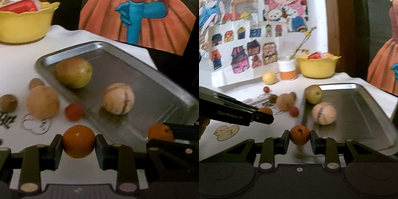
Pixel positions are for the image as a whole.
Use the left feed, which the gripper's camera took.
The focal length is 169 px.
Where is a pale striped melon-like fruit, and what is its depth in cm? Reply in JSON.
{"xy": [119, 98], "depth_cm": 22.6}
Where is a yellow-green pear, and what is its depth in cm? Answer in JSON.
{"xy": [74, 71], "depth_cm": 25.6}
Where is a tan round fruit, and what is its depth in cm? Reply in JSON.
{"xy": [43, 105], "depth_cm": 20.9}
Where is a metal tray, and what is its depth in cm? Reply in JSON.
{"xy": [177, 97], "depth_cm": 28.9}
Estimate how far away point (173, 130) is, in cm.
16.4
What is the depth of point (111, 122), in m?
0.237
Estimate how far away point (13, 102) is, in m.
0.220
